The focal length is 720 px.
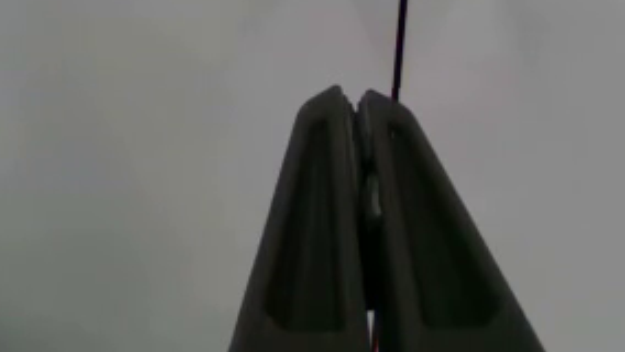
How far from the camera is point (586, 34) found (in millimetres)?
395

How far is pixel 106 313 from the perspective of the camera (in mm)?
629

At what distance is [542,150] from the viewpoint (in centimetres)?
45.3

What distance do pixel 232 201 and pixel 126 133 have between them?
0.089m

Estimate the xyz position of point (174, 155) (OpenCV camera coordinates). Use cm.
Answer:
(-9.5, -1.4, 48.9)

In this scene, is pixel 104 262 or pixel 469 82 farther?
pixel 104 262

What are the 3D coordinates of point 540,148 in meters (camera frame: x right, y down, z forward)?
(0.143, -0.017, 0.452)

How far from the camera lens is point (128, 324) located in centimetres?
63.5

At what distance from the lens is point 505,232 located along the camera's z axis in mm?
504

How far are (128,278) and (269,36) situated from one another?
0.272 meters

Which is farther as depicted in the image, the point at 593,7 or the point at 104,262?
the point at 104,262

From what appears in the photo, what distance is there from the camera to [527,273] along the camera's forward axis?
52.9cm

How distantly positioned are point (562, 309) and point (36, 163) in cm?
40.9

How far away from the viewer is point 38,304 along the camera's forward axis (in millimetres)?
635

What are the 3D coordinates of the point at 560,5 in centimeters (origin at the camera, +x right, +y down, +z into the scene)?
(13.4, -9.3, 38.4)

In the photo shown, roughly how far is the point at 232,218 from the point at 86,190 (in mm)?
109

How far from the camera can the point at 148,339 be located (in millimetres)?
650

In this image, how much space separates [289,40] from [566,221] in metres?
0.230

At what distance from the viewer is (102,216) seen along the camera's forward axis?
0.543m

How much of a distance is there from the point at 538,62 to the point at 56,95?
1.000 ft
